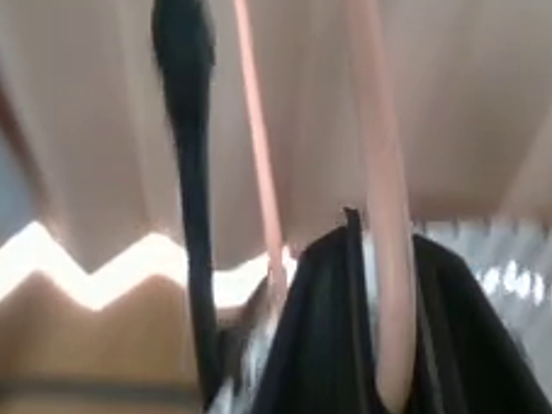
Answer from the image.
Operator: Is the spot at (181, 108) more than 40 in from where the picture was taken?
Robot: Nope.
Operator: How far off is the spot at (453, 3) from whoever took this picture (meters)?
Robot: Approx. 0.71 m.
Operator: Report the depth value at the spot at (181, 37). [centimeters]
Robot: Approx. 41 cm.
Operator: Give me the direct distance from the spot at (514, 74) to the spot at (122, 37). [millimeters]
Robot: Approx. 383 mm.
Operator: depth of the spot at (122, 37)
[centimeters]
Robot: Approx. 74 cm.
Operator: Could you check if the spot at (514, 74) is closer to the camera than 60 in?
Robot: Yep.
